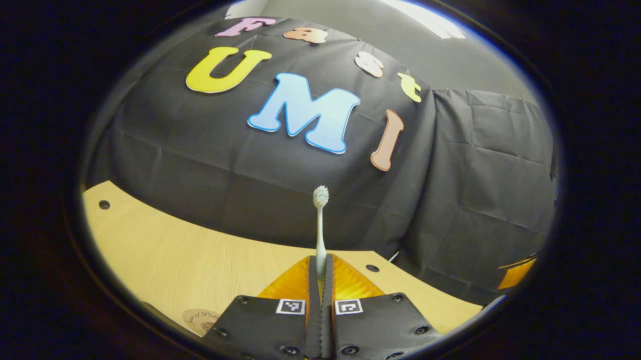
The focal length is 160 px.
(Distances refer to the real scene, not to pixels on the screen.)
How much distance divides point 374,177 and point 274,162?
497mm

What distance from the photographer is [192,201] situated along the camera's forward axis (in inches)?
18.81

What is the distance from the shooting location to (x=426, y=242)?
0.773 metres

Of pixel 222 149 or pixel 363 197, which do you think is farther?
pixel 363 197

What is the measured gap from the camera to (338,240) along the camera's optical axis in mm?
759

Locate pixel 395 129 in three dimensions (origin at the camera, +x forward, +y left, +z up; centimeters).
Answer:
(78.5, -42.1, 36.2)

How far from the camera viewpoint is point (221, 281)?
223mm

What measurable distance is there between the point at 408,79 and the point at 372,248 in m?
1.373

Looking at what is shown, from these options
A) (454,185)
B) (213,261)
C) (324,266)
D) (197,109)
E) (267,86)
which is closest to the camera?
(324,266)

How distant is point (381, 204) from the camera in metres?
0.830

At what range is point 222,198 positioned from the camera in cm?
53.4

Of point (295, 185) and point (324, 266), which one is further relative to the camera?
point (295, 185)

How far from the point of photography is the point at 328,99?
64.1cm

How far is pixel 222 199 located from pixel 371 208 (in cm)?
70.9

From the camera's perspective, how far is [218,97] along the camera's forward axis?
45.9 cm

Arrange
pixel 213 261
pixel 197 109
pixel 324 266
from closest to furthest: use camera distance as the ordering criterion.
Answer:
pixel 324 266
pixel 213 261
pixel 197 109

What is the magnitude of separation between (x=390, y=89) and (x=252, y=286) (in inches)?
47.55

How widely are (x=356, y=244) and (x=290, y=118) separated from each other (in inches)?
30.64

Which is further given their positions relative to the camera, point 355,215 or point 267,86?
point 355,215

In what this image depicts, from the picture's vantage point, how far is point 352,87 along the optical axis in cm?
68.3

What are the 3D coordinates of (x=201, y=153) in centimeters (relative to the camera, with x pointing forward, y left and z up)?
(47.6, 45.7, 14.1)

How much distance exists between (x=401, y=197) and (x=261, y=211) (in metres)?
0.767

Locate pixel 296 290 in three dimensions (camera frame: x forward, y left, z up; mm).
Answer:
(76, 15, -70)
